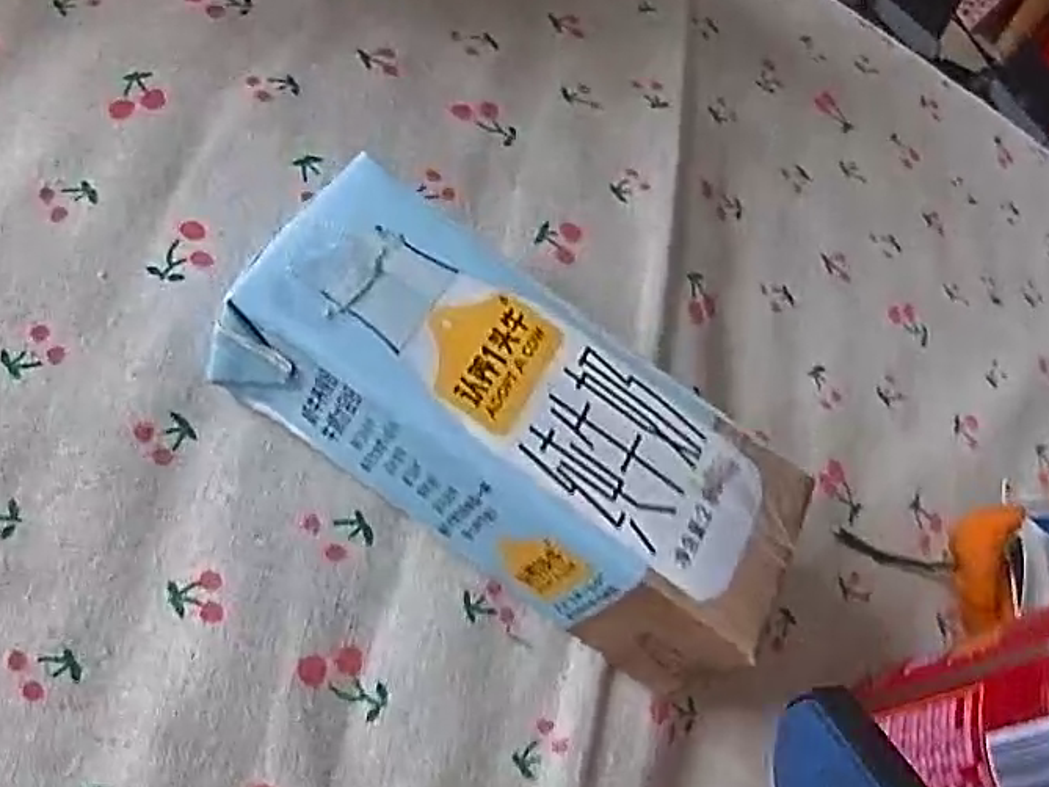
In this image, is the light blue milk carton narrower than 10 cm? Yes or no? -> Yes.
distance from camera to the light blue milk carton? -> 17.0 cm, roughly.
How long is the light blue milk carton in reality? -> I make the light blue milk carton about 11.6 cm.
